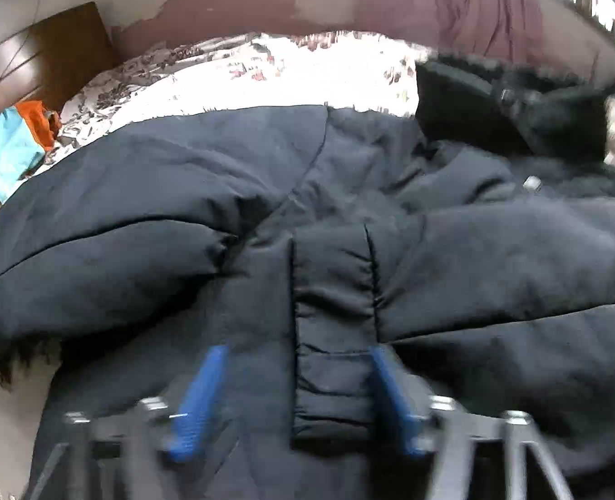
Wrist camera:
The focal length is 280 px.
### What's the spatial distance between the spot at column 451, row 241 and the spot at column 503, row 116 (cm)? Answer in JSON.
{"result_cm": 17.2}

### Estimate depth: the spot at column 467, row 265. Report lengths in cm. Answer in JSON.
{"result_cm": 13.3}

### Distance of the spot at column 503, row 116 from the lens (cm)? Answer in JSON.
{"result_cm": 19.6}

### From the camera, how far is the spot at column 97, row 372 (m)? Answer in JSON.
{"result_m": 0.093}

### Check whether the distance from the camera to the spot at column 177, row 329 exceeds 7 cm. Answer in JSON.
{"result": true}

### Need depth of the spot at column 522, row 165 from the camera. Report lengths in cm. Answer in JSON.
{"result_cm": 18.9}

